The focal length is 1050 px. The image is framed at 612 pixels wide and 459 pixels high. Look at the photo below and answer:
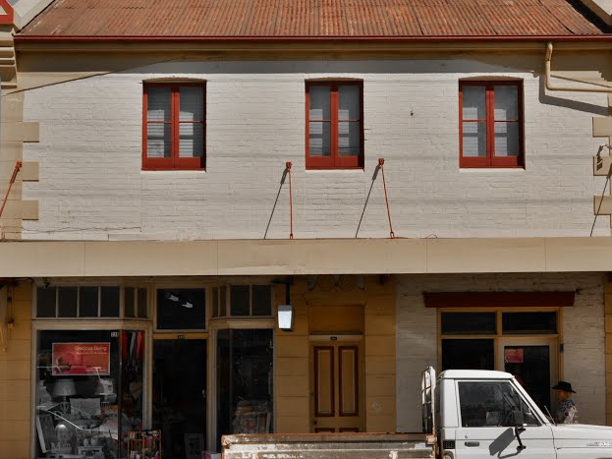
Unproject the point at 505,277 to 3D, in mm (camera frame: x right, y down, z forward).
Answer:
(3238, 781, 16906)

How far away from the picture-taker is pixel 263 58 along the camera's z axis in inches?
678

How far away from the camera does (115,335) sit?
1679cm

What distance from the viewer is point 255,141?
17026mm

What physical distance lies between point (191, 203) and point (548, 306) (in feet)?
19.7

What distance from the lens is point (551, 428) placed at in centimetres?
1206

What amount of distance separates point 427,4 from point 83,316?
27.2ft

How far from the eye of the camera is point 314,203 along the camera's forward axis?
1690 centimetres

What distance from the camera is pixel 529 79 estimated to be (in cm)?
1714

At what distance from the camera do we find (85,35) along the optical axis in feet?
56.1

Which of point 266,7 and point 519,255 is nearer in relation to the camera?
point 519,255

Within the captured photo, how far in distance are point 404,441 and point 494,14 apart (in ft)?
29.4

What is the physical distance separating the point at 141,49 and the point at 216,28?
140 cm

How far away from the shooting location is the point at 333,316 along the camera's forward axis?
17.4 meters

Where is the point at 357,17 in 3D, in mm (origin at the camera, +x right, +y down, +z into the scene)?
(894, -3706, 18393)

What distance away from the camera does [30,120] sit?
17.2 m

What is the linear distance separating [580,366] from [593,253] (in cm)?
219

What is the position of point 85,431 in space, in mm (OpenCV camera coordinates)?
(-3517, 3234, 16655)

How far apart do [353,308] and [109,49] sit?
580 centimetres
